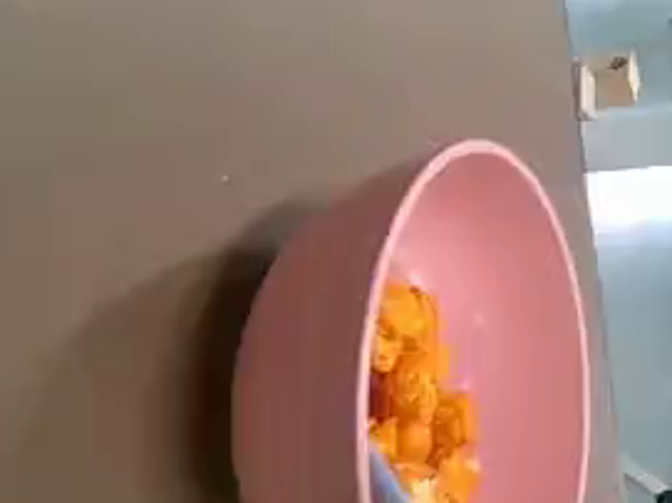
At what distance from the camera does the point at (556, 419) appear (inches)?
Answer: 11.3
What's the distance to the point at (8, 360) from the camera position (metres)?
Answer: 0.180
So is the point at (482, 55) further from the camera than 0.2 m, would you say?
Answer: yes
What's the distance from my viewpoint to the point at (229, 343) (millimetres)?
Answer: 234
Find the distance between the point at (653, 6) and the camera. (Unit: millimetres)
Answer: 4216
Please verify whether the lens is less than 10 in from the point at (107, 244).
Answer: yes
